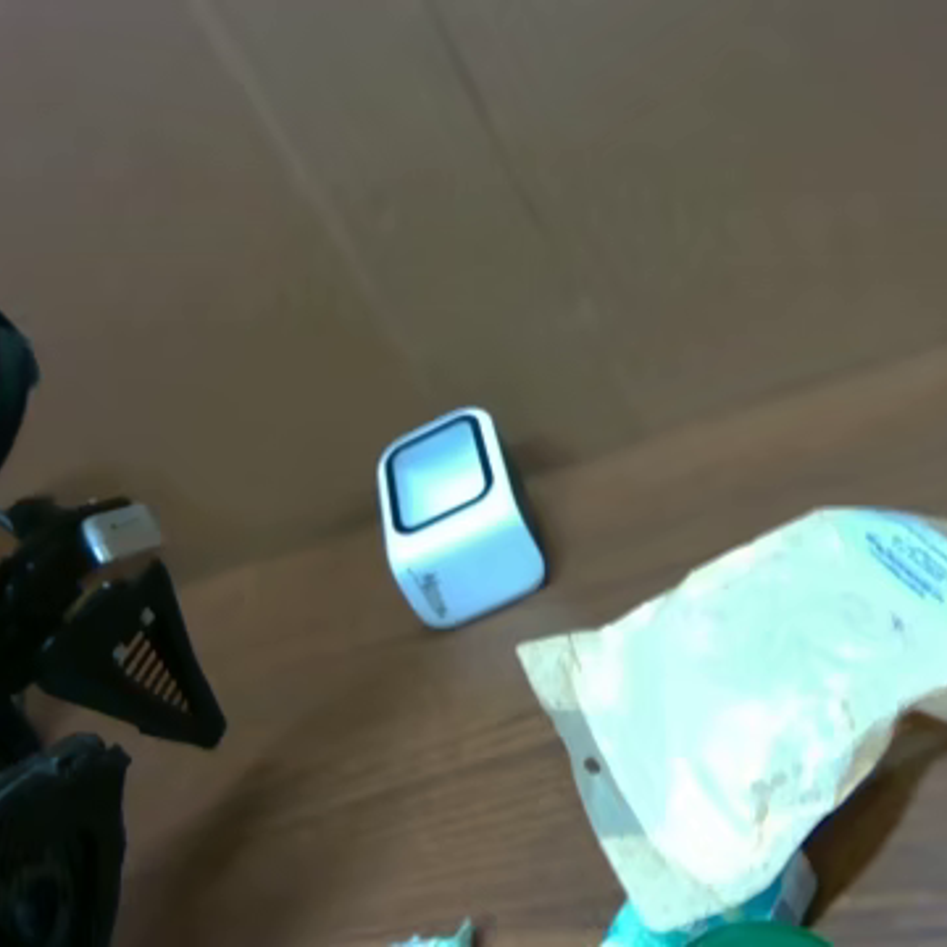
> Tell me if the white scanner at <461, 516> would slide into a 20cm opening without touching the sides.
yep
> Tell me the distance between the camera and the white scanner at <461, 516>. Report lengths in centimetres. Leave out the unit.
52.7
